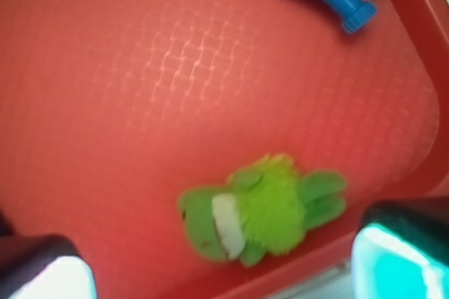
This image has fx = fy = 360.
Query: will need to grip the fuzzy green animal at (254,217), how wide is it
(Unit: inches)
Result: The fuzzy green animal at (254,217): about 1.7 inches.
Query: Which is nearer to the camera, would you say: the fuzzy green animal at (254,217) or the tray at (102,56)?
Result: The fuzzy green animal is the nearer one.
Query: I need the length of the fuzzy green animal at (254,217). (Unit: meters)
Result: 0.074 meters or so.
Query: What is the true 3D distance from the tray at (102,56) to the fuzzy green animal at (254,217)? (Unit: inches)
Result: 4.6 inches or so.
